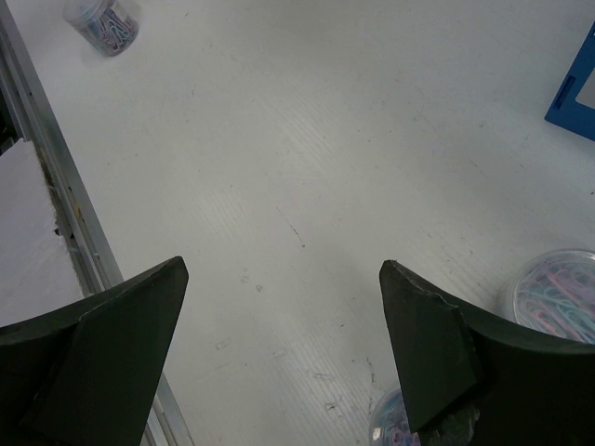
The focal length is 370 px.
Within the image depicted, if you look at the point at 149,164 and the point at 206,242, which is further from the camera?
the point at 149,164

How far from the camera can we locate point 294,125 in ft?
1.051

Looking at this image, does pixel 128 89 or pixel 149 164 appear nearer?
pixel 149 164

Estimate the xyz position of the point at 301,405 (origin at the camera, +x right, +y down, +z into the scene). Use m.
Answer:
(0.003, 0.123, 0.252)

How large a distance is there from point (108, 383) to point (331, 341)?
187 millimetres

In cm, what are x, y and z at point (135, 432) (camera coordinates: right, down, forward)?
(-4.8, 6.0, 10.6)

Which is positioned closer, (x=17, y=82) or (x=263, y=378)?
(x=263, y=378)

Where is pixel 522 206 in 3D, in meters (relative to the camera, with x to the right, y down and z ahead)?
(0.149, -0.015, 0.240)

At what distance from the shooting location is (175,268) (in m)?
0.138

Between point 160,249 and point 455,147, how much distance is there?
0.262 metres

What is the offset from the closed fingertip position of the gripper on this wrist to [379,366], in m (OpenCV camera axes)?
(0.061, 0.076, 0.093)

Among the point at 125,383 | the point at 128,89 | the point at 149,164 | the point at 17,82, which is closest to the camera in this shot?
the point at 125,383

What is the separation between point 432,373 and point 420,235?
174 mm

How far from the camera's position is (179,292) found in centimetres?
14.5

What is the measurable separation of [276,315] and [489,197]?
174 mm

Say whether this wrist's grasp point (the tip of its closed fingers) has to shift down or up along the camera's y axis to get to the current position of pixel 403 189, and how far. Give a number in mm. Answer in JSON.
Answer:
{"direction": "up", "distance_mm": 46}

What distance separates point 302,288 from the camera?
276mm

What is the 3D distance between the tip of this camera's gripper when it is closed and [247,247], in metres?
0.156

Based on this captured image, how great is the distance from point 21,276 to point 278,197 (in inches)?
11.65

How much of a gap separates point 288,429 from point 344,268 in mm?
119

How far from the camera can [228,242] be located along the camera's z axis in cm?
30.9

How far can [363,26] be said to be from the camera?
325mm

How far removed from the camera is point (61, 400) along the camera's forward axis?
73mm

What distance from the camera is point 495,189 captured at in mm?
249

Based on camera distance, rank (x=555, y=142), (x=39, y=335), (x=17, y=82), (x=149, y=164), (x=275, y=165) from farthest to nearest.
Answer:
(x=17, y=82) > (x=149, y=164) > (x=275, y=165) > (x=555, y=142) > (x=39, y=335)

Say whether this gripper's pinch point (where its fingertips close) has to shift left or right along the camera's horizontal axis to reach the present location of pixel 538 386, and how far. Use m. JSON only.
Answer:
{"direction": "right", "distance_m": 0.042}

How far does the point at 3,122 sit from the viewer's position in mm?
476
